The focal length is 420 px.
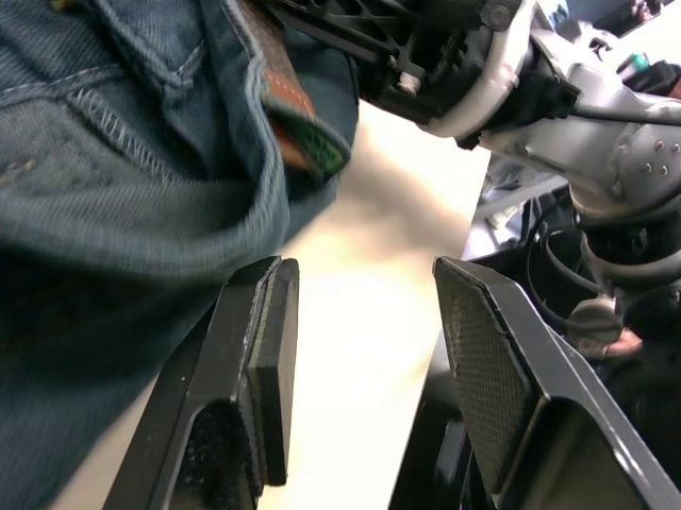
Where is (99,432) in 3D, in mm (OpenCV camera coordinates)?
(-57, 43, 99)

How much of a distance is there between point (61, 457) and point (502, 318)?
98 millimetres

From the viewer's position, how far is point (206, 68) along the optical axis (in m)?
0.133

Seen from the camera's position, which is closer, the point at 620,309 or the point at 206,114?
the point at 206,114

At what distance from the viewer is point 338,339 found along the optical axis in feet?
0.557

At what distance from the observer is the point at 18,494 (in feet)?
0.281

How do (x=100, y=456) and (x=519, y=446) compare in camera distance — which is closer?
(x=519, y=446)

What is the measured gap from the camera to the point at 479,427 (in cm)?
7.2

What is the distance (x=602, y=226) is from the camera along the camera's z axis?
243 millimetres

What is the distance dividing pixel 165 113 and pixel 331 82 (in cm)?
8.3

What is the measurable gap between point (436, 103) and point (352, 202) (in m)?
0.059

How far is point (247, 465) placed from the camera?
62mm

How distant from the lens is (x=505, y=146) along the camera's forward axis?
213mm

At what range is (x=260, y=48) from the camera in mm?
129

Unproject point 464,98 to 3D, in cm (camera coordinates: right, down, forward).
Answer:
(5.3, -6.6, 17.8)

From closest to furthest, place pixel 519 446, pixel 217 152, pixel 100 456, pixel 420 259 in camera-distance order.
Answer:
pixel 519 446
pixel 100 456
pixel 217 152
pixel 420 259

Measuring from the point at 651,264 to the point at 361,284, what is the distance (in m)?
0.180

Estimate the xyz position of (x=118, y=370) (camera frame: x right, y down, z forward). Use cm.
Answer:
(-5.4, 2.9, 10.3)

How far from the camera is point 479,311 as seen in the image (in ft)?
0.241

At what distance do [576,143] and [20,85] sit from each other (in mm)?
224

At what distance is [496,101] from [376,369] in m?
0.123

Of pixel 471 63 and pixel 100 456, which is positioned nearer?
pixel 100 456

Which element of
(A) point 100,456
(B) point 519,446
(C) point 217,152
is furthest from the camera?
(C) point 217,152
